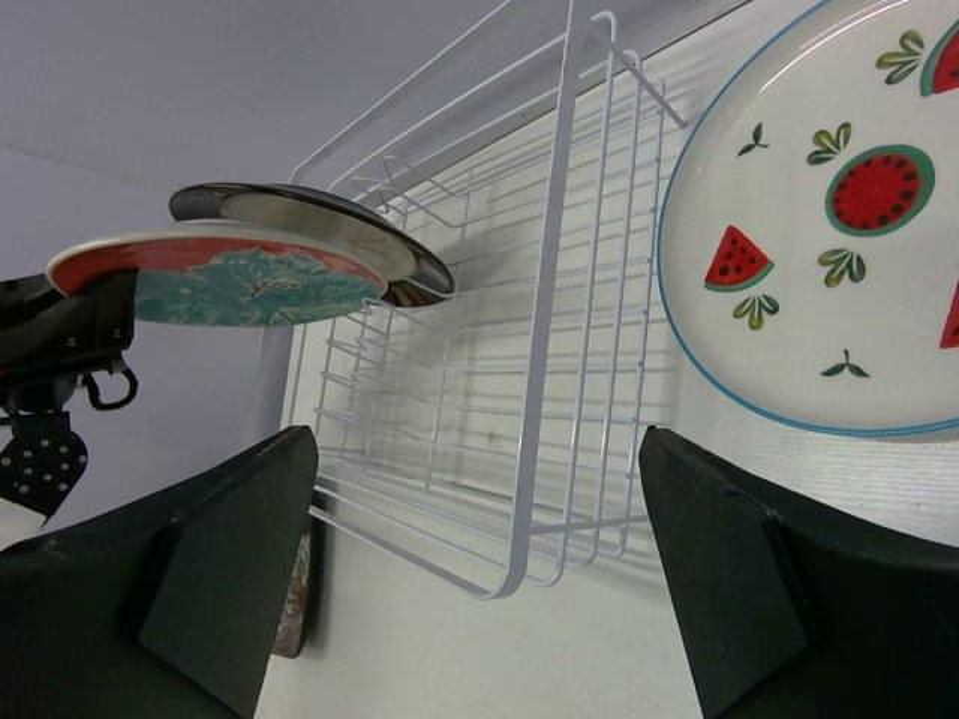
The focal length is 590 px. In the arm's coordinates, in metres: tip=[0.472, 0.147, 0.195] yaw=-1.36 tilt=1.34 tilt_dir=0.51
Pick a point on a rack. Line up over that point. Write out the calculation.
Rack: pixel (481, 420)
Spot straight below the gripper: (811, 490)
Gap right in the image ~ -0.236 m
Gap up in the image ~ 0.076 m
Image right, in the arm's axes = (cos(yaw), sin(yaw)) = (cos(-1.36), sin(-1.36)) = (0.209, -0.978)
Image up, in the arm's axes = (-sin(yaw), cos(yaw)) = (0.978, 0.209)
Move = gap right * image right + gap up * image up = -0.236 * (0.209, -0.978) + 0.076 * (0.978, 0.209) = (0.025, 0.247) m
New position = tip + move = (0.472, 0.147) + (0.025, 0.247) = (0.497, 0.394) m
Length of the move = sqrt(0.025**2 + 0.247**2) = 0.248 m
Lined up before moving (within 0.02 m)? 0.248 >= 0.02, so no
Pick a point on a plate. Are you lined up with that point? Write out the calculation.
Plate: pixel (207, 273)
Spot straight below the gripper: (811, 490)
Gap right in the image ~ -0.276 m
Gap up in the image ~ 0.155 m
Image right, in the arm's axes = (cos(yaw), sin(yaw)) = (cos(-1.36), sin(-1.36)) = (0.209, -0.978)
Image up, in the arm's axes = (-sin(yaw), cos(yaw)) = (0.978, 0.209)
Move = gap right * image right + gap up * image up = -0.276 * (0.209, -0.978) + 0.155 * (0.978, 0.209) = (0.094, 0.302) m
New position = tip + move = (0.472, 0.147) + (0.094, 0.302) = (0.566, 0.449) m
Length of the move = sqrt(0.094**2 + 0.302**2) = 0.316 m
Lined up (within 0.02 m)? 0.316 >= 0.02, so no
